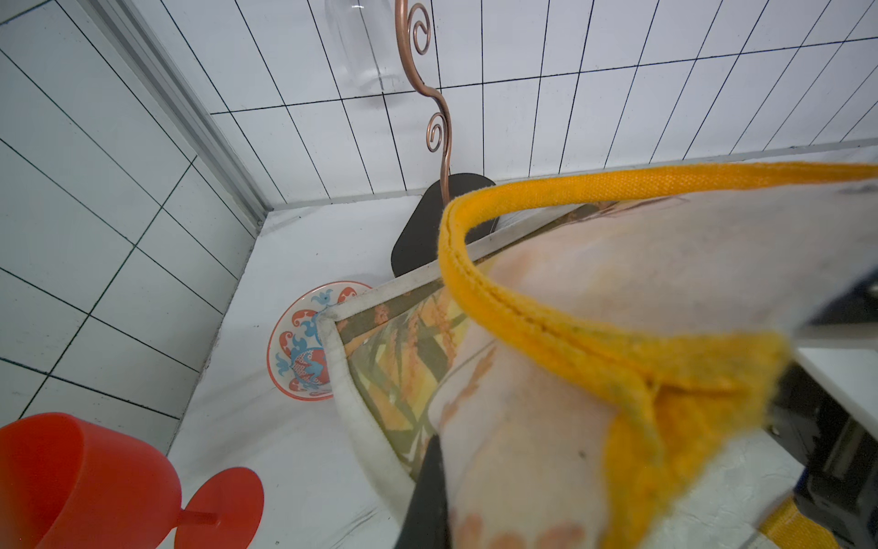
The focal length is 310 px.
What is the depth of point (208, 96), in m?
0.396
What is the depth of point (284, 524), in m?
0.261
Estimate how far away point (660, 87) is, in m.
0.422
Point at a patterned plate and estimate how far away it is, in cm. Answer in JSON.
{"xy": [297, 359], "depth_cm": 31.2}
